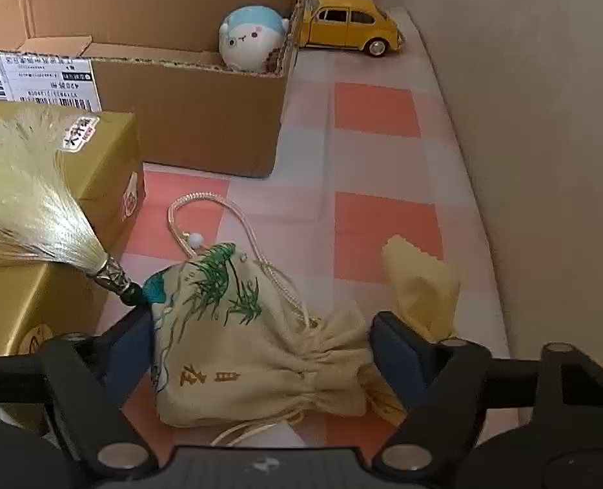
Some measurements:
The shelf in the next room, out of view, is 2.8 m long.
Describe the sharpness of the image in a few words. Slightly soft and grainy
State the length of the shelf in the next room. The shelf in the next room is 2.8 m long.
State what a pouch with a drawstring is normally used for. It is normally used for holding and carrying small items.
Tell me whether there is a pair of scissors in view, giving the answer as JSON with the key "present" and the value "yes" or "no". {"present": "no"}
Need the closer of the cream drawstring pouch at (257, 344) and the yellow toy car at (351, 22) to the camera. cream drawstring pouch
